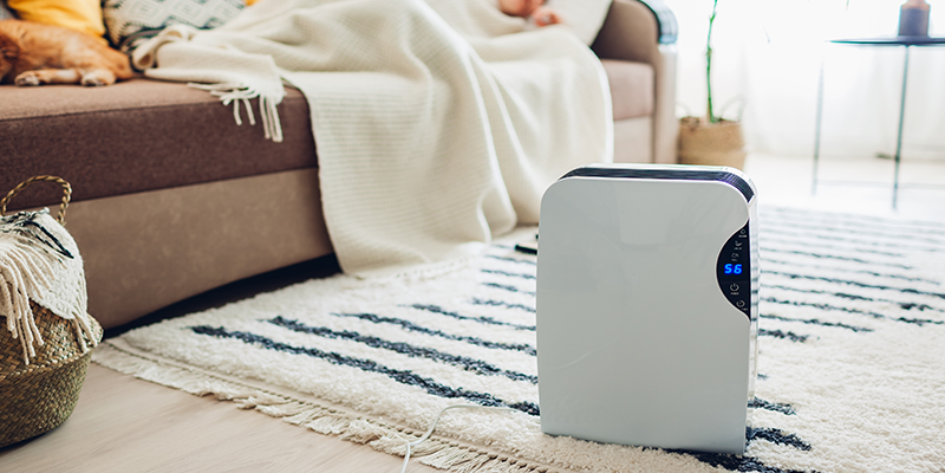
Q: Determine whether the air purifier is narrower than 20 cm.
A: No.
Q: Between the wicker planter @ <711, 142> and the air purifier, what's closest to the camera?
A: air purifier
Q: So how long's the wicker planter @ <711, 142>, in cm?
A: 23
